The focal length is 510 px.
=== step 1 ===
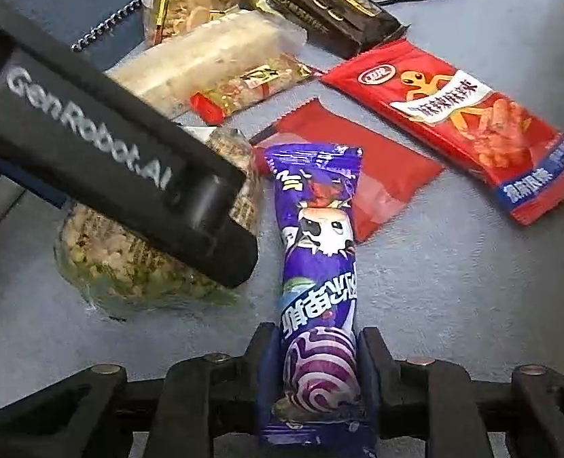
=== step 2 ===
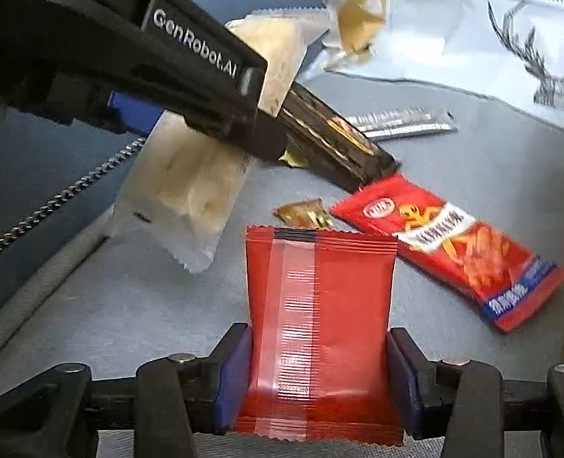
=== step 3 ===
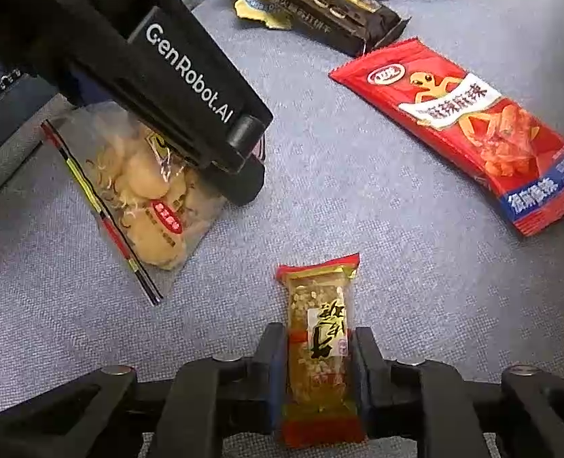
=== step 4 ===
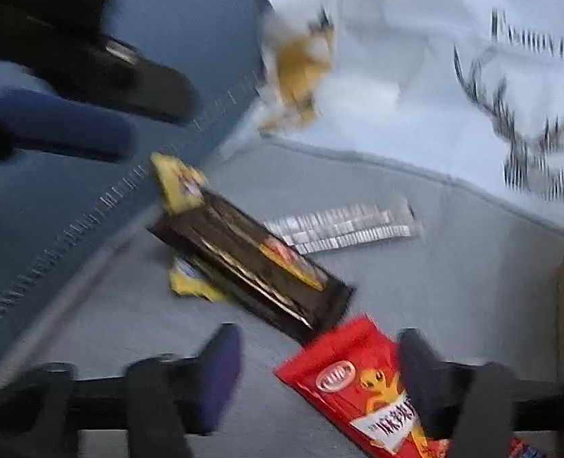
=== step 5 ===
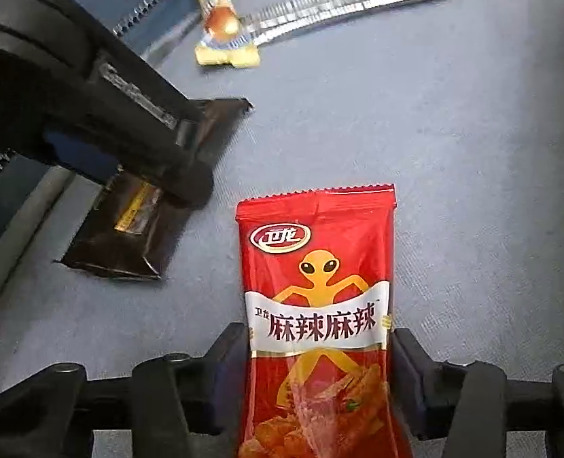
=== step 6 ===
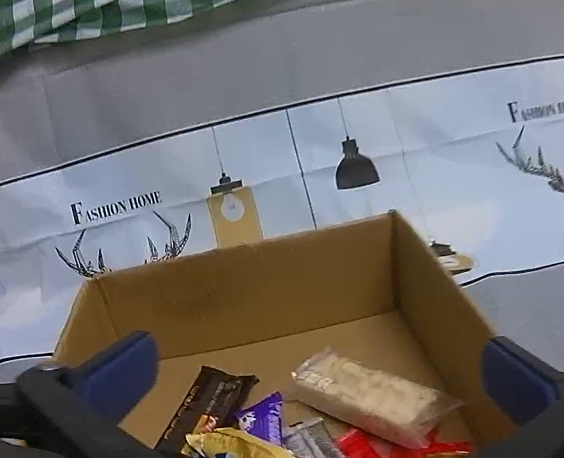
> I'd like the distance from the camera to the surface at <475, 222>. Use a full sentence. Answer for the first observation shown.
Seen from the camera, the surface at <475, 222> lies at a depth of 20.2 cm.
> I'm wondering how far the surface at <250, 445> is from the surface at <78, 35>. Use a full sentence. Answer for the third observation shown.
The actual distance between the surface at <78, 35> and the surface at <250, 445> is close to 12.7 cm.
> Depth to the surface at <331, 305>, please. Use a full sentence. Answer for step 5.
Looking through the camera, the surface at <331, 305> is about 14.1 cm away.
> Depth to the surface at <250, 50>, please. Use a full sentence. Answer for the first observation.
The camera is separated from the surface at <250, 50> by 27.0 cm.
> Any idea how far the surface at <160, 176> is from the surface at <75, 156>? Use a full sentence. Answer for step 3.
As the crow flies, the surface at <160, 176> to the surface at <75, 156> is 4.3 cm.
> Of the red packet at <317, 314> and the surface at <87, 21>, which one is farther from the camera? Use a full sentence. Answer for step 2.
Between the red packet at <317, 314> and the surface at <87, 21>, the one that lies farther from the camera is the red packet at <317, 314>.
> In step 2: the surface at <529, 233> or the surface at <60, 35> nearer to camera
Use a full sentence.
Comparing how far the surface at <529, 233> and the surface at <60, 35> are from the camera, the nearer is the surface at <60, 35>.
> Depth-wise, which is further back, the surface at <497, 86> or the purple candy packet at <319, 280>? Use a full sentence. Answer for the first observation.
Of the two, the surface at <497, 86> and the purple candy packet at <319, 280>, the farther is the surface at <497, 86>.
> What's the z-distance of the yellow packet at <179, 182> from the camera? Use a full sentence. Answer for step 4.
The yellow packet at <179, 182> lies at roughly 32.7 cm from the camera.
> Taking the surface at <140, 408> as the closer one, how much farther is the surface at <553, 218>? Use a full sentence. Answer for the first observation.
Taking the surface at <140, 408> as the reference, the surface at <553, 218> is farther away by 11.0 cm.
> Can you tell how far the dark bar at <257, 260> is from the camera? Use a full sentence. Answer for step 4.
Along the camera's viewing axis, the dark bar at <257, 260> is 28.1 cm out.
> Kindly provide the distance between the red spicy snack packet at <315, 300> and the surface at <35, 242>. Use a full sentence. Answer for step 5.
The actual distance between the red spicy snack packet at <315, 300> and the surface at <35, 242> is close to 17.5 cm.
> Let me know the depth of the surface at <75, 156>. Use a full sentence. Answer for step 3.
The photo places the surface at <75, 156> at a depth of 19.4 cm.
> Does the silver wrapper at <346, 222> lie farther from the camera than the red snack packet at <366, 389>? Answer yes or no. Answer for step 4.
Yes.
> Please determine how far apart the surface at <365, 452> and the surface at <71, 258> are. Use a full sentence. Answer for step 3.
distance from the surface at <365, 452> to the surface at <71, 258> is roughly 14.2 cm
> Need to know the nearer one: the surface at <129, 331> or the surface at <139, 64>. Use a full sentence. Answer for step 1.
Checking the surface at <129, 331> against the surface at <139, 64>, the one with less depth is the surface at <129, 331>.
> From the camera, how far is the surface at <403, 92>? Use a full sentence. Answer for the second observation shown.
Relative to the camera, the surface at <403, 92> sits at a depth of 45.8 cm.
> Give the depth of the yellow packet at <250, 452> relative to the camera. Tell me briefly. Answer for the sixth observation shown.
The yellow packet at <250, 452> sits 29.7 cm from the camera.
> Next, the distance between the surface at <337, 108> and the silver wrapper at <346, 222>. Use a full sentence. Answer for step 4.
The distance of the surface at <337, 108> from the silver wrapper at <346, 222> is about 17.2 cm.
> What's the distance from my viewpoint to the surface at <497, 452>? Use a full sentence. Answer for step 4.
As far as I can tell, the surface at <497, 452> is 6.3 cm from the camera.
